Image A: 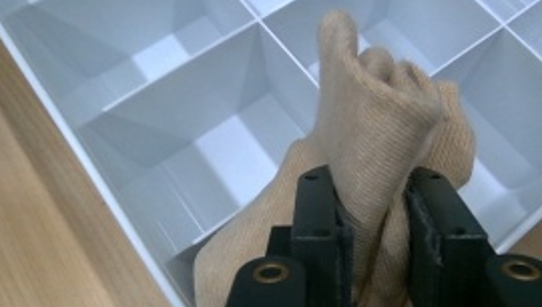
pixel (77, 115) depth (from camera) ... 165 millimeters
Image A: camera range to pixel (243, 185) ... 212 millimeters
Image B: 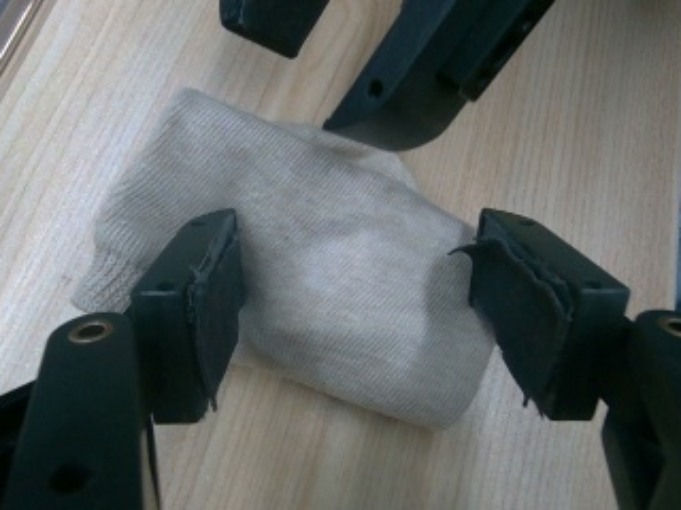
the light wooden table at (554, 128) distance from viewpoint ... 143 millimeters
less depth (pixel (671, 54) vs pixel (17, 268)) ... pixel (17, 268)
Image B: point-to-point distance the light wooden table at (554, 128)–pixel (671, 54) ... 54 millimeters
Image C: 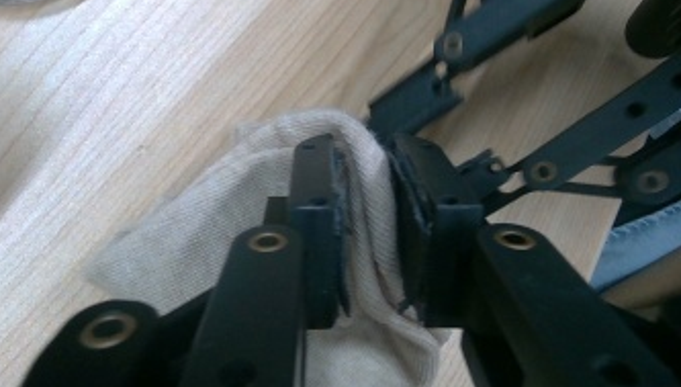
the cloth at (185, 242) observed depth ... 119 millimeters
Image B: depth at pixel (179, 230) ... 90 millimeters
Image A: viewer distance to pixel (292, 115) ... 218 millimeters
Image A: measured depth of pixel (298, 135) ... 218 millimeters
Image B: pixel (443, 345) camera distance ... 102 millimeters
